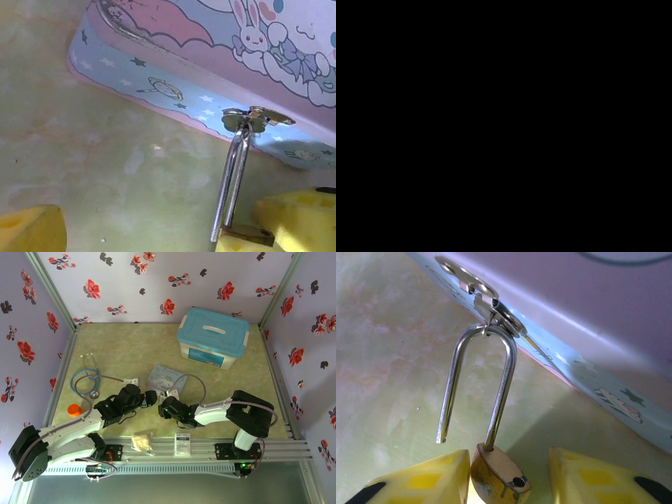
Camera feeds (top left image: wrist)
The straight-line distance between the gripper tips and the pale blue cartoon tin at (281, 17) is 4 in.
